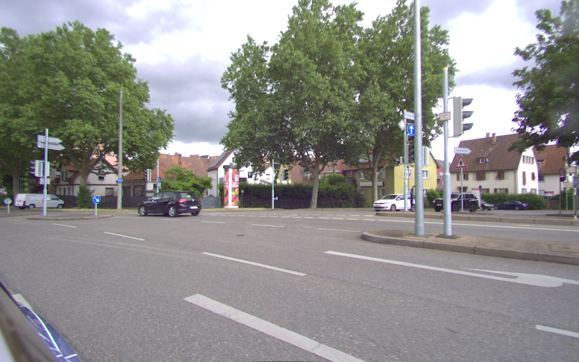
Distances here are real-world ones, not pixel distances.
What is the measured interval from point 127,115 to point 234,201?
1482 centimetres

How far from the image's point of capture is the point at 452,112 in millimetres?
7185

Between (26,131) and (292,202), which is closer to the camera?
(26,131)

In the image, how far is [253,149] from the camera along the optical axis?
3238 cm

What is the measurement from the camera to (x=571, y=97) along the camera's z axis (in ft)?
56.6

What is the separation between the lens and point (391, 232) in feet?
26.3

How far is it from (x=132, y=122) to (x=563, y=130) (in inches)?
1486

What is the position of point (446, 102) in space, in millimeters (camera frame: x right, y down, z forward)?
(3889, -1813, 7228)

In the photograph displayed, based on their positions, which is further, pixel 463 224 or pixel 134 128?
pixel 134 128

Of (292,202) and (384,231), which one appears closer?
(384,231)

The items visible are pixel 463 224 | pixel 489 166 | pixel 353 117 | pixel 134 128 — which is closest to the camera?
pixel 463 224

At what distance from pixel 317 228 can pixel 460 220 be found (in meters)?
5.66

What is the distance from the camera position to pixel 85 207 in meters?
34.0

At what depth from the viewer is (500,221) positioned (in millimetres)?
11026

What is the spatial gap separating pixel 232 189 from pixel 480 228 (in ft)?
69.5

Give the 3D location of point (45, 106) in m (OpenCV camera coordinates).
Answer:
(-21.90, -6.57, 27.51)

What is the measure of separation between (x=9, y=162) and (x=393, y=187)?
5171 cm

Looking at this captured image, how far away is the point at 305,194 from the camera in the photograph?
39526 millimetres

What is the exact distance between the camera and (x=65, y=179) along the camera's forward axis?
4791cm

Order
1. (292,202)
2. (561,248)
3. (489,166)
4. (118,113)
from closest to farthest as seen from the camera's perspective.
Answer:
(561,248), (118,113), (292,202), (489,166)

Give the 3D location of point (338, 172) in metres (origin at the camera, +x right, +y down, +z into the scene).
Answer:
(9.32, -1.25, 52.13)

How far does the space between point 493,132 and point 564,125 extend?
41.6 m

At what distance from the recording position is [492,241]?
6448mm
